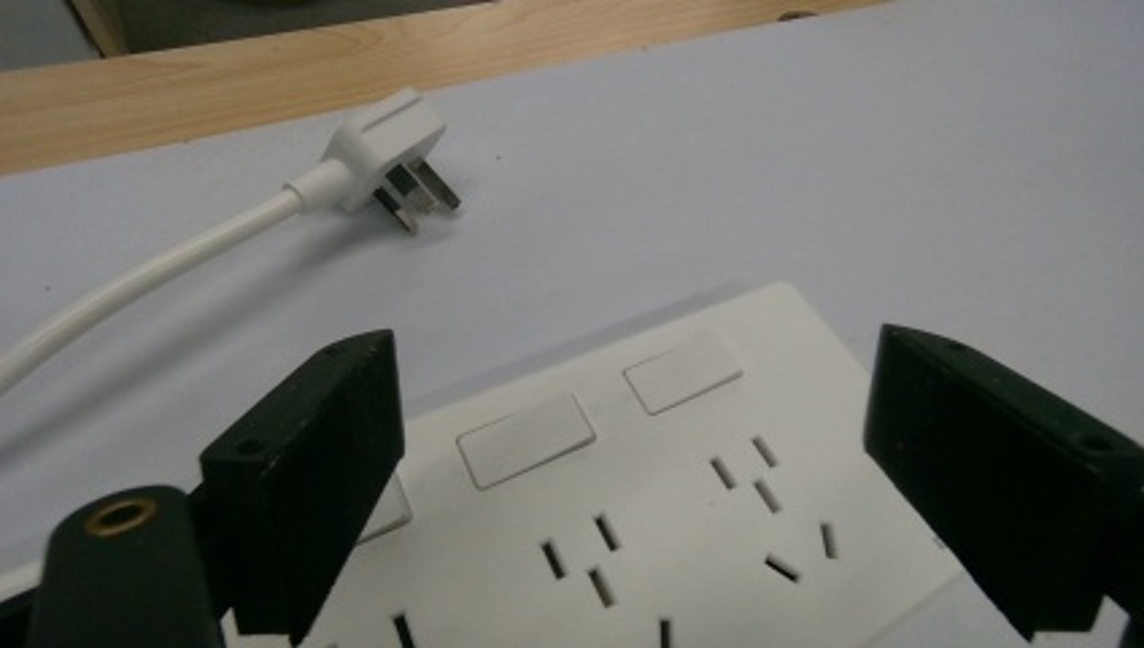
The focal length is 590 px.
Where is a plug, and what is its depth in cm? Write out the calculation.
Pixel: (376, 168)
Endpoints: (348, 212), (443, 127)
Size in the image = √((443 - 348)² + (212 - 127)²) = 127 px
Actual size ≈ 4.1 cm
Depth = focal length × actual size / size in the image = 590 × 4.1 / 127 = 19.0 cm
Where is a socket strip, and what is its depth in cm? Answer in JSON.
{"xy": [716, 530], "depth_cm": 12.9}
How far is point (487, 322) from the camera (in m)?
0.18
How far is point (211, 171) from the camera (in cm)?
20.4
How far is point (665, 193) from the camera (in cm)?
22.7
